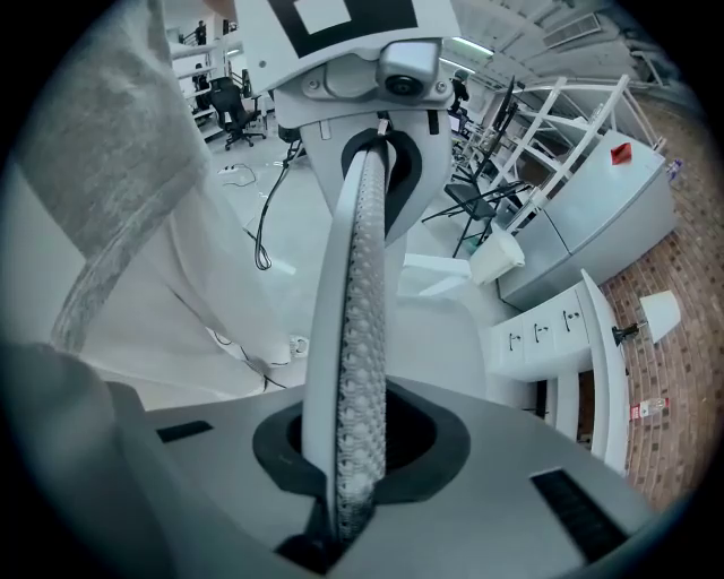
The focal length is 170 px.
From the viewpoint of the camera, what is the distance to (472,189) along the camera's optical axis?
1187mm

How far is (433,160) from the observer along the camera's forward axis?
0.294ft

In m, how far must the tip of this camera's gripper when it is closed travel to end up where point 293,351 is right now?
0.787

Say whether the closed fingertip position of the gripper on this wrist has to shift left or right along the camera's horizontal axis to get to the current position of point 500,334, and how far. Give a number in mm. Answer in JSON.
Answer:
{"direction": "right", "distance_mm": 917}

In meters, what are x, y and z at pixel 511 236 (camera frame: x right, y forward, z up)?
(1.089, 1.009, 0.412)

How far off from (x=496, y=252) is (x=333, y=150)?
1329 millimetres

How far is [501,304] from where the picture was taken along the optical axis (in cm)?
119.4

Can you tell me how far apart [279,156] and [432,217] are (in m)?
1.887

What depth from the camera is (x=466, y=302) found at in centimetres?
113.6

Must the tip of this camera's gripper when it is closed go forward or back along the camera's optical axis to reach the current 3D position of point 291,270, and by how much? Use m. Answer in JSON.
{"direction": "forward", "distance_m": 0.857}

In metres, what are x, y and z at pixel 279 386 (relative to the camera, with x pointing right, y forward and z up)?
(-0.436, 0.742, -0.477)

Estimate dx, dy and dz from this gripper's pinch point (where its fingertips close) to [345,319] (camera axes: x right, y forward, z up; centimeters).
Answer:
(0.0, -4.8, 4.3)

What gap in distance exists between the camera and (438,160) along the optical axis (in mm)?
89

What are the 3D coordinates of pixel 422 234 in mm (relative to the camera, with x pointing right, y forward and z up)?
(473, 1348, 481)

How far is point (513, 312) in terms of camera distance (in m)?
1.183

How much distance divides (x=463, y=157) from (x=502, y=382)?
4.244 m

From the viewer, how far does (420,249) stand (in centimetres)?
126.0

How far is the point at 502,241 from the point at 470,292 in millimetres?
444

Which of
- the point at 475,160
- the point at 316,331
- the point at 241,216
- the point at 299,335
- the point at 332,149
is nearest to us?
the point at 316,331

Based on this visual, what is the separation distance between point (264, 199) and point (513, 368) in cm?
216.9

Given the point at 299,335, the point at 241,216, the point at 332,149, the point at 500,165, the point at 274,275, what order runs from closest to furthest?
1. the point at 332,149
2. the point at 299,335
3. the point at 274,275
4. the point at 241,216
5. the point at 500,165

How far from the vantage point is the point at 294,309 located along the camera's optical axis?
0.869 metres

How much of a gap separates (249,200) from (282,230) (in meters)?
0.525

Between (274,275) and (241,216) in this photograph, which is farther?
(241,216)

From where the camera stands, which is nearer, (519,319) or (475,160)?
(519,319)

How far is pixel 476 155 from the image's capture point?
246.3cm
